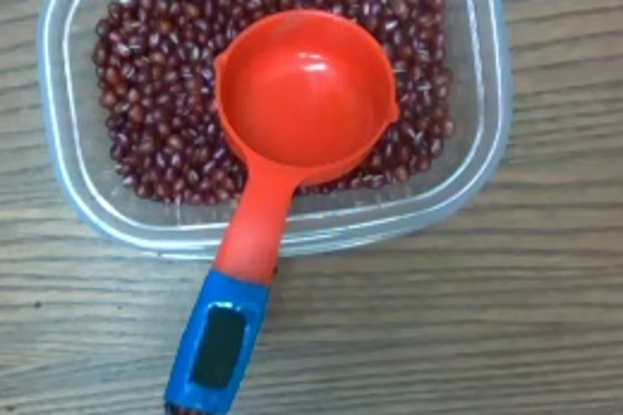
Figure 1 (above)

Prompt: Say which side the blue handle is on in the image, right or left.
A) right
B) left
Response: B)

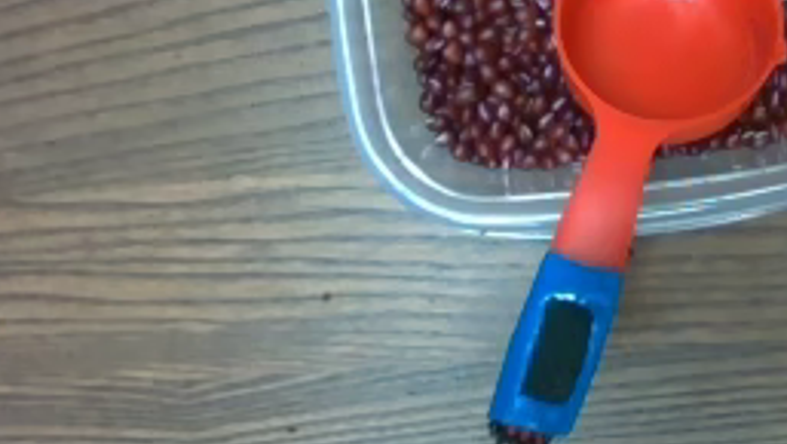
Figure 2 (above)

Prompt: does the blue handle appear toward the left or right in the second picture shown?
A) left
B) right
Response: B)

